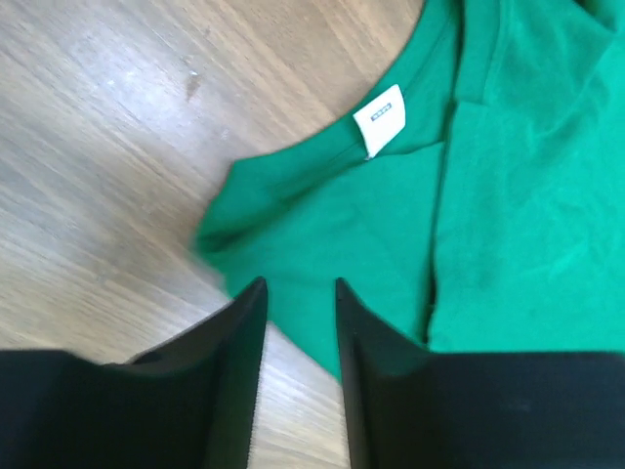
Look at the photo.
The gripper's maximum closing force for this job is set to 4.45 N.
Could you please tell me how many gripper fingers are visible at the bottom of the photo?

Two gripper fingers are visible.

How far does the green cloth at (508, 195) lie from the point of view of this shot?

Approximately 0.269 m.

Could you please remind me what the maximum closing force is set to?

4.45 N

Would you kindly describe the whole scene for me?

A green piece of fabric with a small white tag lies on a wooden-looking surface. The dark jaws of a gripper reach in from the bottom edge, and part of the fabric extends out of view on the right.

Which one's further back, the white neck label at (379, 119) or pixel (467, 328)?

Pixel (467, 328).

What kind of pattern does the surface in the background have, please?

A wood-grain pattern

